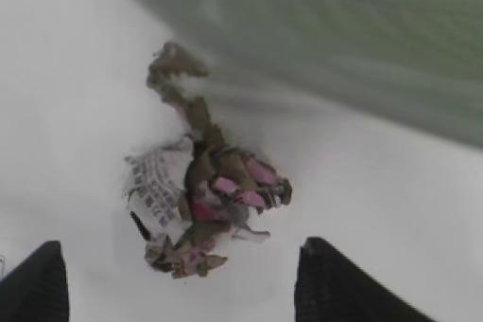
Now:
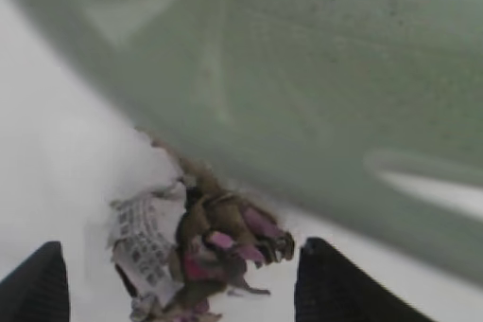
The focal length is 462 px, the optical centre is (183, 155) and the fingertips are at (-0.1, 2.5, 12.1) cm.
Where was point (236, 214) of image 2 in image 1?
[239, 163]
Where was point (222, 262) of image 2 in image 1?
[226, 207]
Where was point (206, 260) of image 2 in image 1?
[212, 204]
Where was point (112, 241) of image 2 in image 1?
[127, 190]
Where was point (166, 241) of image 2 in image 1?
[176, 187]
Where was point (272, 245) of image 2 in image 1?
[272, 191]
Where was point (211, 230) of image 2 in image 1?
[216, 176]
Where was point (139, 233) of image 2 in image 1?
[151, 182]
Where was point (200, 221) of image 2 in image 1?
[207, 168]
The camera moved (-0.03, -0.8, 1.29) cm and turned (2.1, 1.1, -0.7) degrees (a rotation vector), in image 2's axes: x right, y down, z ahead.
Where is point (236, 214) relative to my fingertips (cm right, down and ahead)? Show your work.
Same point in image 1: (239, 163)
Lens distortion: small
Corrected for the turn = (239, 163) rotated by (-2.1, -1.1, 0.7) degrees = (230, 181)
Parallax in y = 181 - 214 = -33 px
Pixels from centre = 181 - 155 = 26 px
Depth = (focal length · move down - pixels from centre · move ahead) / parallax = (462 · (-0.8) - 26 · 1.29) / (-33) = (-369.6 - 33.54) / (-33) = -403.14 / (-33) = 12.2 cm
Right of the camera = (x - centre x) · depth / focal length = (236 - 183) · 12.2 / 462 = 1.4 cm
Down from the camera = (y - centre y) · depth / focal length = (214 - 155) · 12.2 / 462 = 1.6 cm
From the fingertips = (right, down, depth) - fingertips = (1.4, 1.6, 12.2) - (-0.1, 2.5, 12.1) = (1.5, -0.9, 0.1) cm
If I closed now, would that point be between the fingertips? yes
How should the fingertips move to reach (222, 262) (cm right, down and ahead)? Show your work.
Same point in image 1: (226, 207)
Lens distortion: small
Corrected for the turn = (226, 207) rotated by (-2.1, -1.1, 0.7) degrees = (217, 225)
Parallax in y = 225 - 262 = -37 px
Pixels from centre = 225 - 155 = 70 px
Depth = (focal length · move down - pixels from centre · move ahead) / parallax = (462 · (-0.8) - 70 · 1.29) / (-37) = (-369.6 - 90.3) / (-37) = -459.9 / (-37) = 12.4 cm
Right of the camera = (x - centre x) · depth / focal length = (222 - 183) · 12.4 / 462 = 1.0 cm
Down from the camera = (y - centre y) · depth / focal length = (262 - 155) · 12.4 / 462 = 2.9 cm
From the fingertips = (right, down, depth) - fingertips = (1.0, 2.9, 12.4) - (-0.1, 2.5, 12.1) = (1.1, 0.4, 0.3) cm
If I closed now, would that point be between the fingertips? yes
